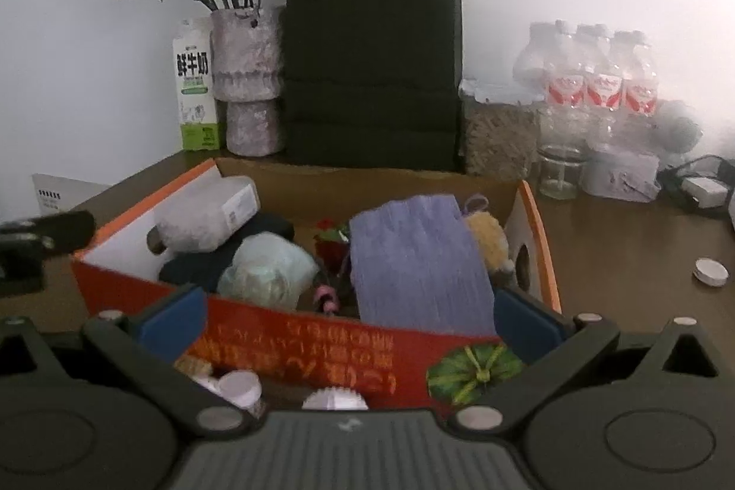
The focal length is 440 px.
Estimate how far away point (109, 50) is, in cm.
87.9
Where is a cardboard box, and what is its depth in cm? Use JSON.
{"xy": [309, 348], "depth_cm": 23.8}
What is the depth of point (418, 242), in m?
0.328
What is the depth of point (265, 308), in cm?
23.3
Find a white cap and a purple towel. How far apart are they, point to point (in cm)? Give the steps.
White cap: at (239, 386), depth ≈ 24.7 cm
Purple towel: at (418, 270), depth ≈ 30.9 cm
Gap in the image plane ≈ 13.3 cm
Depth gap = 30.9 − 24.7 = 6.2 cm
Total distance = √(gap in the image plane² + depth gap²) = √(13.3² + 6.2²) = 14.7 cm
